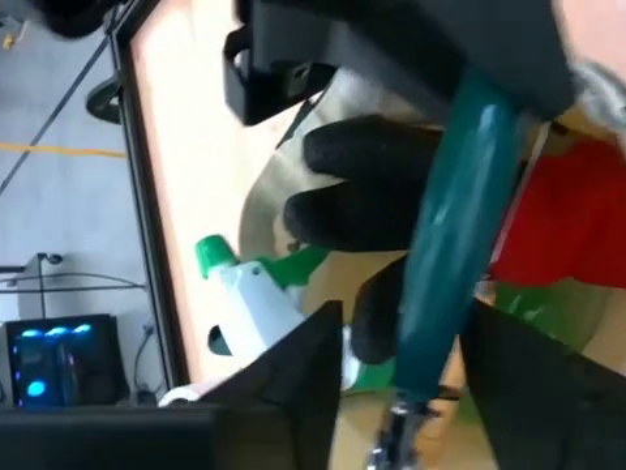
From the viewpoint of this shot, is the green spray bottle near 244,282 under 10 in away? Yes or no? yes
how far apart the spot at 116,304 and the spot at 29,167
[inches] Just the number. 71.8
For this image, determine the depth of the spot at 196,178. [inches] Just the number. 18.4
